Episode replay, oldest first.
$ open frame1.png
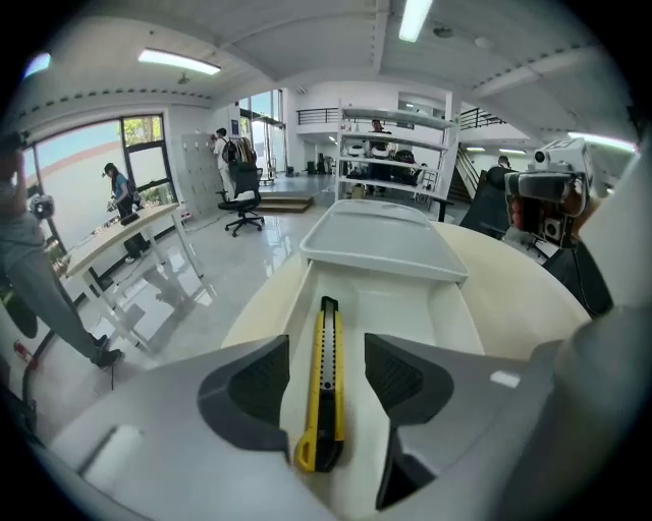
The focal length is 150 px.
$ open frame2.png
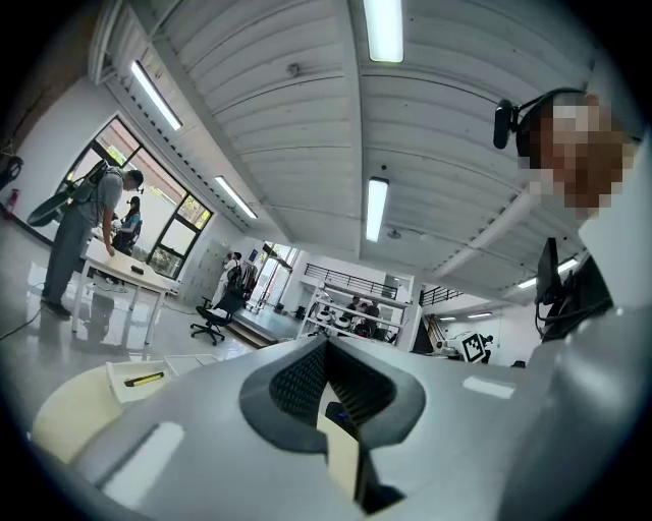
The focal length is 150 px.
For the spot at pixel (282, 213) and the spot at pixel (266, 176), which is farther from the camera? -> The spot at pixel (282, 213).
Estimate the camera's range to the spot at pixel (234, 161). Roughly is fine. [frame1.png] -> 2.6 meters.
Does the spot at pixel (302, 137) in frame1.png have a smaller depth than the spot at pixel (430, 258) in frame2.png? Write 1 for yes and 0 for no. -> 0
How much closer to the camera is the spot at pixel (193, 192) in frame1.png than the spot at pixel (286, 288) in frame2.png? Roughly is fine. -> 3.1 meters.
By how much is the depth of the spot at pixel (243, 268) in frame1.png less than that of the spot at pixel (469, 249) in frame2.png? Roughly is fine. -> 0.5 meters.
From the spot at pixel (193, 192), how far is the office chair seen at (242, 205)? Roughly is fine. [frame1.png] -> 1.7 meters.
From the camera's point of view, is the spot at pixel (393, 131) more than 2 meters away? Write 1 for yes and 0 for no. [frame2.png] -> 0
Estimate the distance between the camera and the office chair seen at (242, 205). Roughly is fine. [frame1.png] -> 2.0 meters.
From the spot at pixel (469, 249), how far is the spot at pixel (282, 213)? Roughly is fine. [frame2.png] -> 3.7 meters.
